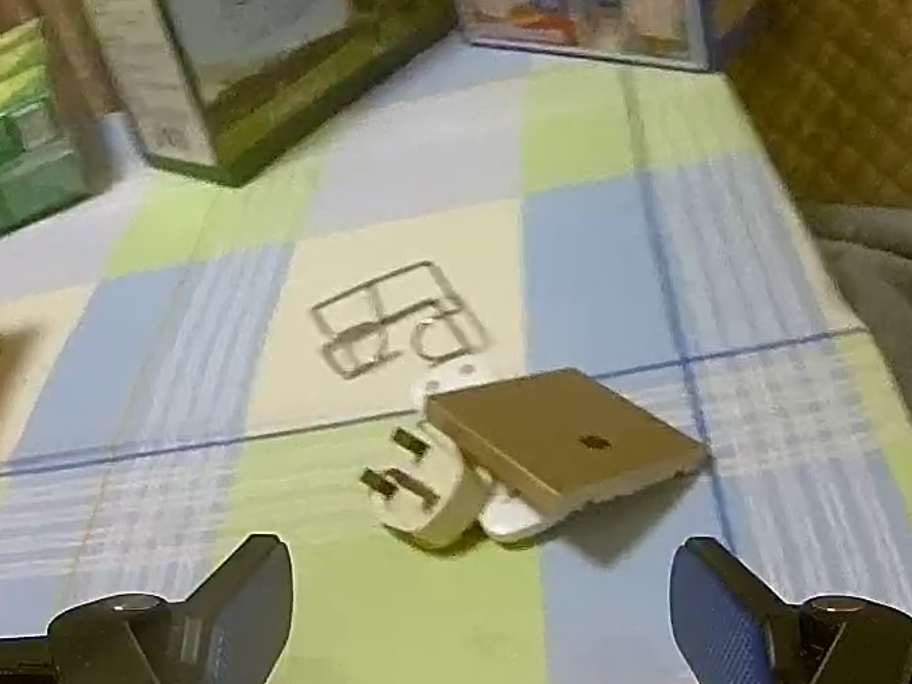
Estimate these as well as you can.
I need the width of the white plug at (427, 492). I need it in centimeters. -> 4.6 cm
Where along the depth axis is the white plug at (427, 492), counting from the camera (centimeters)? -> 40.7 cm
